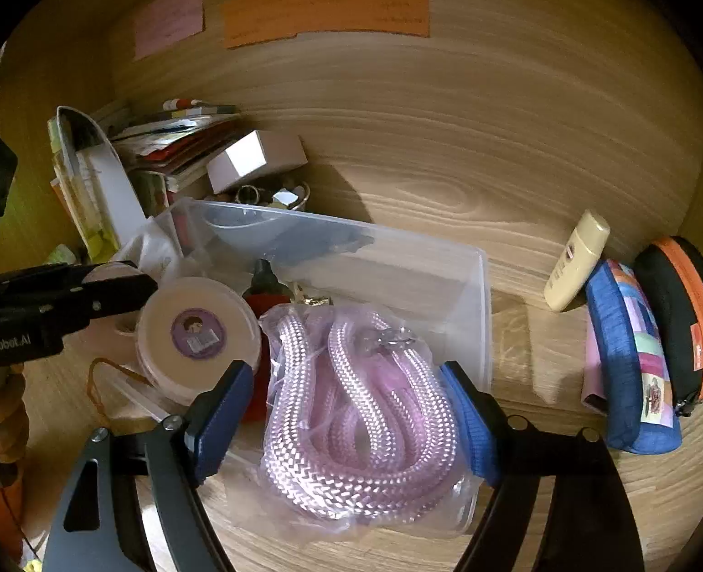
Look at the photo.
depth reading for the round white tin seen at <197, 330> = 4.8 inches.
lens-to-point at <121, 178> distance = 7.1 inches.
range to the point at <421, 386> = 4.0 inches.
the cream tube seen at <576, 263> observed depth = 7.4 inches.
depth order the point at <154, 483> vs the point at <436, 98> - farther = The point at <436, 98>.
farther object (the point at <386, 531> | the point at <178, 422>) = The point at <386, 531>.
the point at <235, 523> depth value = 4.3 inches.
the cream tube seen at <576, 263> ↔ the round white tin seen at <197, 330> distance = 11.2 inches.
